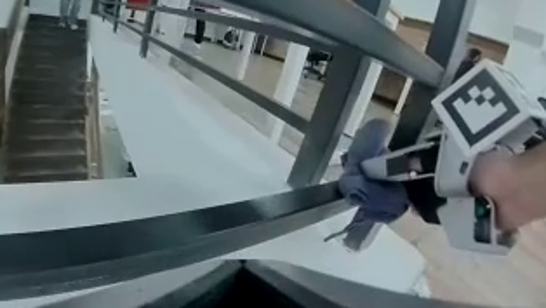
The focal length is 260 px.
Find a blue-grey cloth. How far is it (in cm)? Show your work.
Pixel: (379, 202)
Endpoints: (339, 180), (405, 190)
Size in the image = √((405 - 339)² + (190 - 180)²) = 67 px
Actual size ≈ 8.2 cm
Depth = focal length × actual size / size in the image = 260 × 8.2 / 67 = 31.8 cm
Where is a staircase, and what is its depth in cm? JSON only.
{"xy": [47, 107], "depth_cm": 350.6}
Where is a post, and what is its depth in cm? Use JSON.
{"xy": [348, 70], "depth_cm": 46.3}
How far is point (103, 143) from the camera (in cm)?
317.0
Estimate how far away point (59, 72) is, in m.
3.89
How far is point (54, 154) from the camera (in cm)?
325.5
